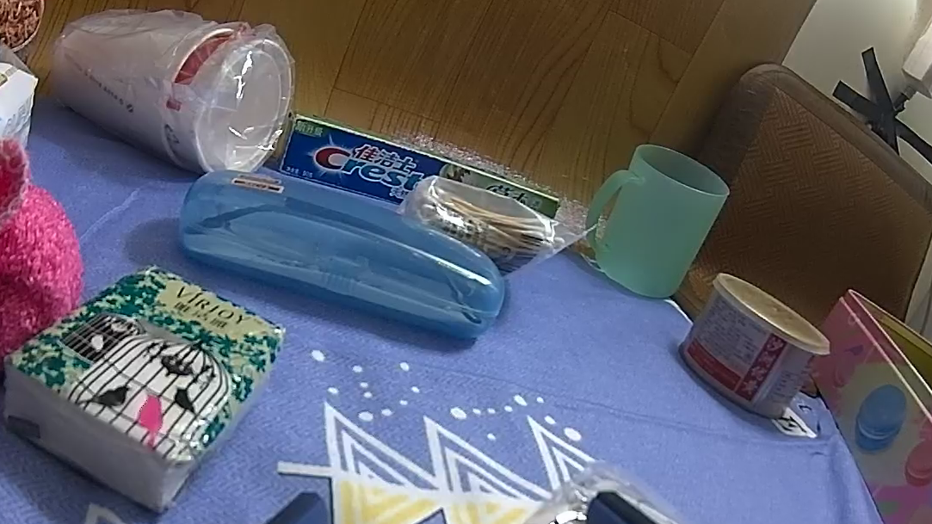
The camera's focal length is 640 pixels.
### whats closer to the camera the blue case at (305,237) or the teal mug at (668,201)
the blue case

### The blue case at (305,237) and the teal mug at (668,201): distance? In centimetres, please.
about 28.8 centimeters

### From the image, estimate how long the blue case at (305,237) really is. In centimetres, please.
about 14.4 centimeters

